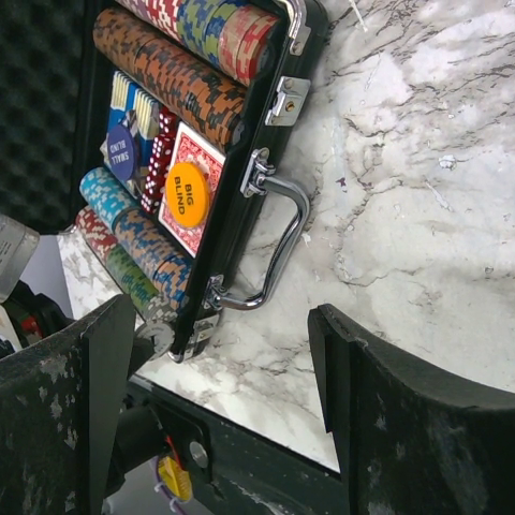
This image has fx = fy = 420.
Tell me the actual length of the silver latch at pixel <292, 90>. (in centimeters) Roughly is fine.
Approximately 3 cm
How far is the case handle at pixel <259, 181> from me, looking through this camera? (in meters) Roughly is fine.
Approximately 0.26 m
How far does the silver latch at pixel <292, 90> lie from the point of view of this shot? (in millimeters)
Approximately 235 mm
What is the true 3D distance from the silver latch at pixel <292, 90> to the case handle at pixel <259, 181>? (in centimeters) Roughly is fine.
Approximately 6 cm
